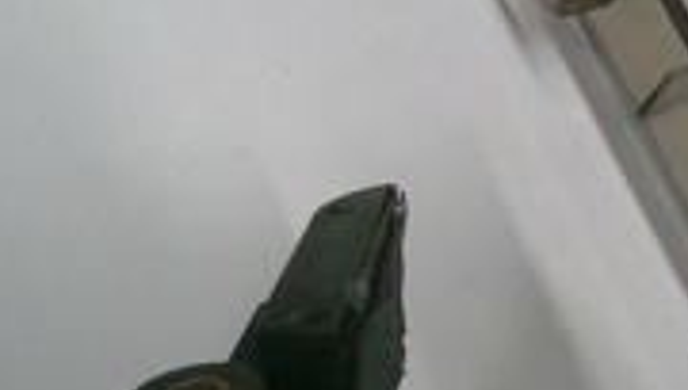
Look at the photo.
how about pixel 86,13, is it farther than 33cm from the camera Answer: No.
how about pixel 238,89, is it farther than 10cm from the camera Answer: Yes.
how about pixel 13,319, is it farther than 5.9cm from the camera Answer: Yes.
